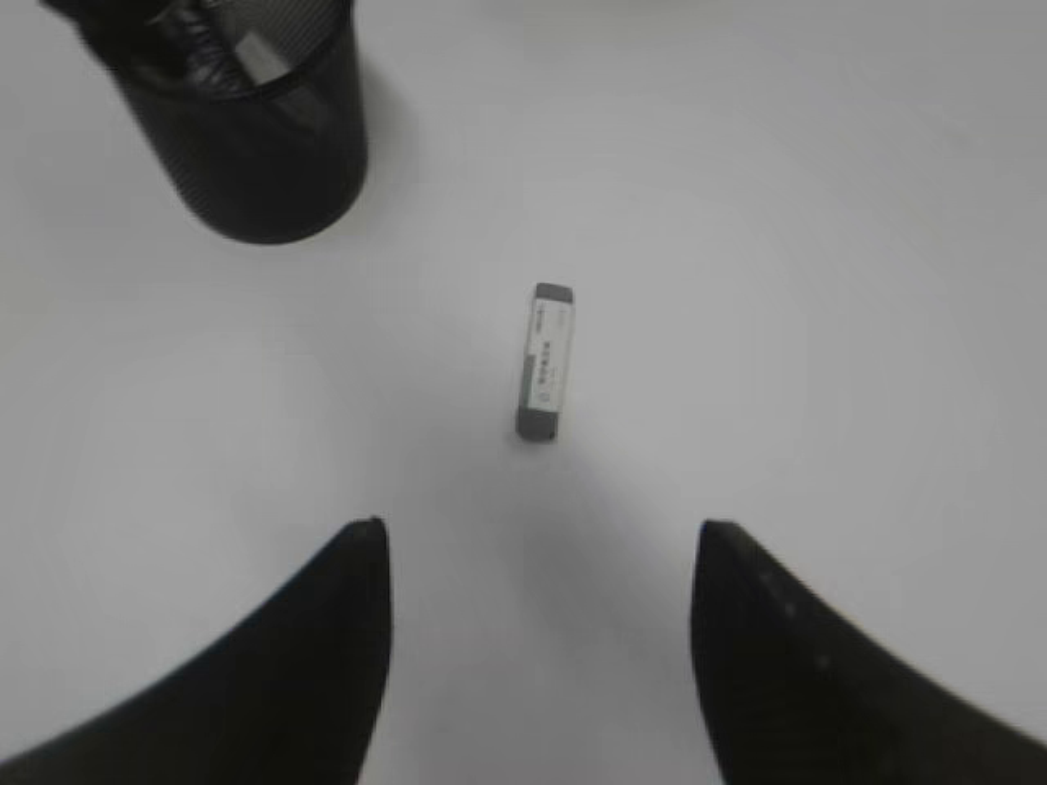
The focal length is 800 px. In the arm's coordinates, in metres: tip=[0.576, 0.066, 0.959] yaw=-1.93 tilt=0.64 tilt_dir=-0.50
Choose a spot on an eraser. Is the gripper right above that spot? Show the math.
Eraser: at (550, 334)
Spot straight below the gripper: (478, 589)
Gap right in the picture ≈ 0.025 m
Gap up in the picture ≈ 0.097 m
Picture right, in the arm's axes = (cos(yaw), sin(yaw)) = (cos(-1.93), sin(-1.93)) = (-0.352, -0.936)
Picture up, in the arm's axes = (-sin(yaw), cos(yaw)) = (0.936, -0.352)
Move = gap right × picture right + gap up × picture up = 0.025 × (-0.352, -0.936) + 0.097 × (0.936, -0.352) = (0.082, -0.058) m
Goal = tip + move = (0.576, 0.066) + (0.082, -0.058) = (0.658, 0.008) m
Distance to move = √(0.082² + (-0.058)²) = 0.100 m
Lined up (within 0.02 m)? 0.100 ≥ 0.02, so no
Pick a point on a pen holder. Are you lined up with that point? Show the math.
Pen holder: at (267, 159)
Spot straight below the gripper: (478, 589)
Gap right in the picture ≈ -0.078 m
Gap up in the picture ≈ 0.139 m
Picture right, in the arm's axes = (cos(yaw), sin(yaw)) = (cos(-1.93), sin(-1.93)) = (-0.352, -0.936)
Picture up, in the arm's axes = (-sin(yaw), cos(yaw)) = (0.936, -0.352)
Move = gap right × picture right + gap up × picture up = -0.078 × (-0.352, -0.936) + 0.139 × (0.936, -0.352) = (0.158, 0.024) m
Goal = tip + move = (0.576, 0.066) + (0.158, 0.024) = (0.734, 0.090) m
Distance to move = √(0.158² + 0.024²) = 0.160 m
Lined up (within 0.02 m)? 0.160 ≥ 0.02, so no
